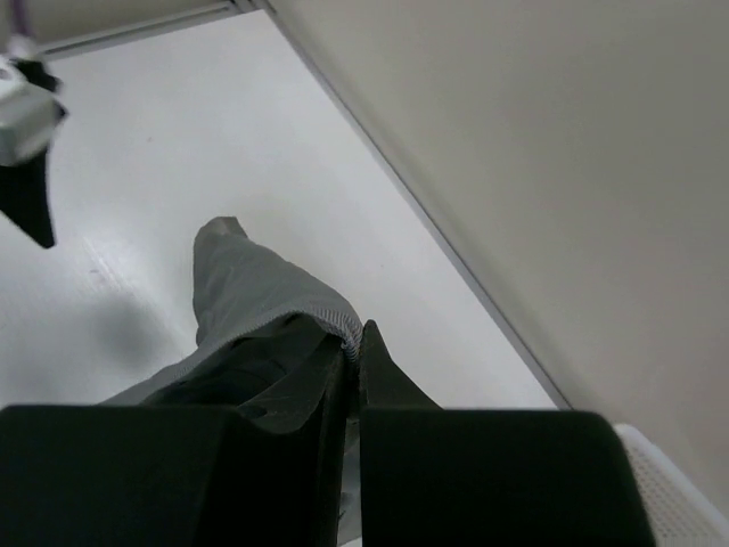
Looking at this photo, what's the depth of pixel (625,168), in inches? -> 18 in.
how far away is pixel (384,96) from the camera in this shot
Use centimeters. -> The depth is 67 cm.
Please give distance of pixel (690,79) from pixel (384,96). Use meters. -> Around 0.40 m.
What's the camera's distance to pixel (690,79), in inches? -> 15 in, roughly.
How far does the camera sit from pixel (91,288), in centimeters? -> The camera is 52 cm from pixel (91,288).
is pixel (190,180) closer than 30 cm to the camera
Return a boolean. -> False
